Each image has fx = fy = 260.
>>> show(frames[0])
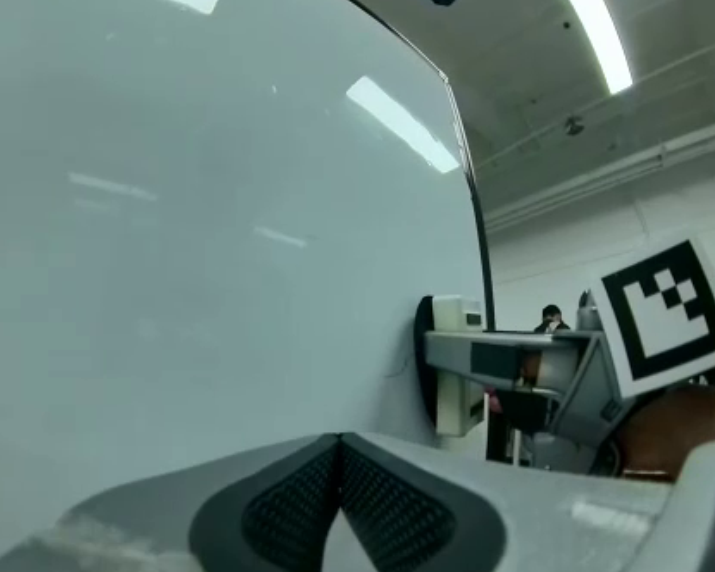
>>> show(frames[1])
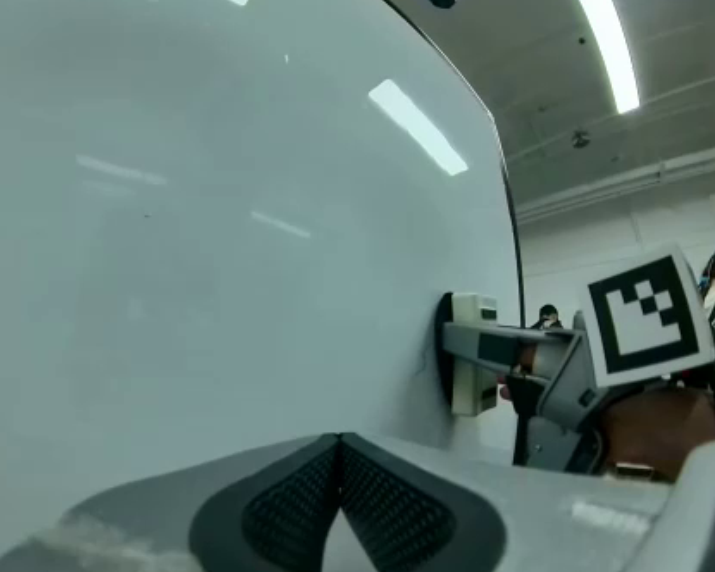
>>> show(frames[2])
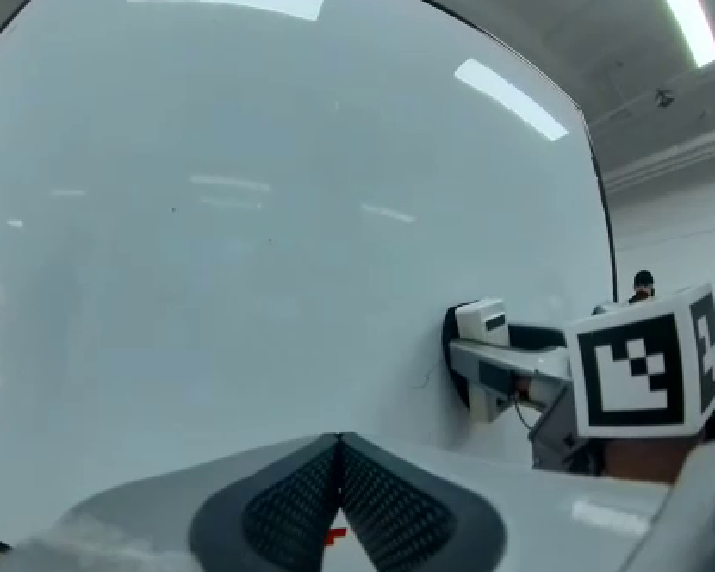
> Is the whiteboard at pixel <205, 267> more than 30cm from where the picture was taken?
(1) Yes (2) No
(2) No
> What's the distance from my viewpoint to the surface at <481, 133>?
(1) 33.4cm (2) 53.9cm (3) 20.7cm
(1) 33.4cm
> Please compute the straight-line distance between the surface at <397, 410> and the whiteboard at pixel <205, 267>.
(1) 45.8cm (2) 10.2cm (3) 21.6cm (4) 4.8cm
(3) 21.6cm
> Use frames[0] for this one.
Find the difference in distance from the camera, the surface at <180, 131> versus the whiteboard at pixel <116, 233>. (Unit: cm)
2.4cm
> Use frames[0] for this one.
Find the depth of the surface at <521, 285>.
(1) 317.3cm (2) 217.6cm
(1) 317.3cm
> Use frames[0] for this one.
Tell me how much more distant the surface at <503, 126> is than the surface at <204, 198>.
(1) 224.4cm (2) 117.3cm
(1) 224.4cm
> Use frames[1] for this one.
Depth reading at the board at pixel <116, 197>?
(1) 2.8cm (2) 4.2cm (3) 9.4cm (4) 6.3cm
(3) 9.4cm
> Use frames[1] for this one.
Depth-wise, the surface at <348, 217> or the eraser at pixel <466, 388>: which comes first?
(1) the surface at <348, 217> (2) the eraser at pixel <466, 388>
(1) the surface at <348, 217>
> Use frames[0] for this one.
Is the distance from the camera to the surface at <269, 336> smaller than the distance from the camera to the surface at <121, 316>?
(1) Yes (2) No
(2) No
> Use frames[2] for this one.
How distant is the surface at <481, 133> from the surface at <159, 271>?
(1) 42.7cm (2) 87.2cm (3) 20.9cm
(1) 42.7cm
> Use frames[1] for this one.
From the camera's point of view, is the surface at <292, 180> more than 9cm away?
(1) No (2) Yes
(2) Yes
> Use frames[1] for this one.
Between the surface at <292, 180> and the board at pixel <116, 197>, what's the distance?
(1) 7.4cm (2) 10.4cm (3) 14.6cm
(2) 10.4cm
